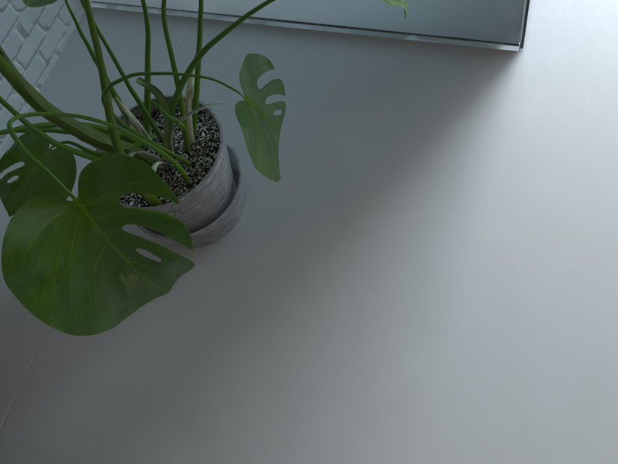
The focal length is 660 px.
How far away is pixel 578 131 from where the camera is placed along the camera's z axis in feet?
5.32

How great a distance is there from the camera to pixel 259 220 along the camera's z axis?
5.56 ft

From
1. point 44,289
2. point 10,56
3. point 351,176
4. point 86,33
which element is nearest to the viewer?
point 44,289

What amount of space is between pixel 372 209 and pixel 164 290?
2.60ft

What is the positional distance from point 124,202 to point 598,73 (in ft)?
4.08

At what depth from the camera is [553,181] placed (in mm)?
1581

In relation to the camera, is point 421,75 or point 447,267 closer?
point 447,267

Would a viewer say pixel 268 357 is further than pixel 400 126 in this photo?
No

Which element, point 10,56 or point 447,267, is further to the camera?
point 10,56

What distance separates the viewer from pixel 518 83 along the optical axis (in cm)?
171

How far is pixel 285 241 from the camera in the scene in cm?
166

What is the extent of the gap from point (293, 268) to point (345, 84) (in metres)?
0.55

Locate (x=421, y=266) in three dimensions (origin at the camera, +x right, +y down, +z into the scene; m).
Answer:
(0.26, 0.08, 1.56)

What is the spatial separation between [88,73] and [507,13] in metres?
1.26

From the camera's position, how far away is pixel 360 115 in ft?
5.79

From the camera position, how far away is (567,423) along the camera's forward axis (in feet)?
4.50

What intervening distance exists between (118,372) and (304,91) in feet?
2.85

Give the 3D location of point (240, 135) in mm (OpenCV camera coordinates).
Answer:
(-191, -266, 1814)

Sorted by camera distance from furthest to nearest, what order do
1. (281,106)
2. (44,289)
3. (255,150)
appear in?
1. (281,106)
2. (255,150)
3. (44,289)

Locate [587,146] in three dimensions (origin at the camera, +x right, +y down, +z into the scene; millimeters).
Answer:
(694, -212, 1601)

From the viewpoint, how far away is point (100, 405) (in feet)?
5.19

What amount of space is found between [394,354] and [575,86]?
848 mm

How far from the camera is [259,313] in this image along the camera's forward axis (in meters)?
1.59
